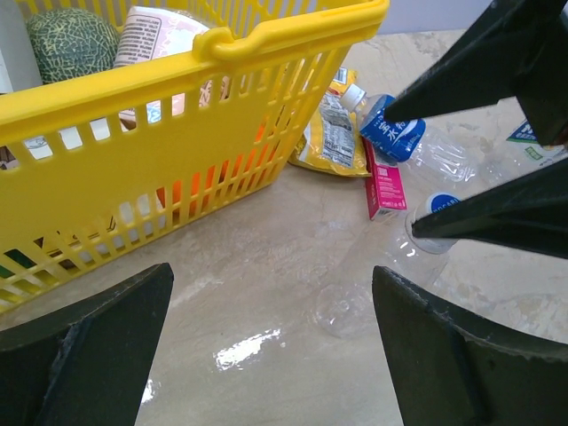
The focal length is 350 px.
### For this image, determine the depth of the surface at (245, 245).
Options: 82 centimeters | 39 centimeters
39 centimeters

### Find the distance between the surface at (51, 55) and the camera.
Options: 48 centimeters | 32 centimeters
32 centimeters

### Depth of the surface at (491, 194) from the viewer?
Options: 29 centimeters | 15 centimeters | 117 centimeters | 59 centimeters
15 centimeters

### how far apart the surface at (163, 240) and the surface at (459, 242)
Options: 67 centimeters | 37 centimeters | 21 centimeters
37 centimeters

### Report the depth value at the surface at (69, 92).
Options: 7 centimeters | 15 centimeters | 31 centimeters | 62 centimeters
15 centimeters

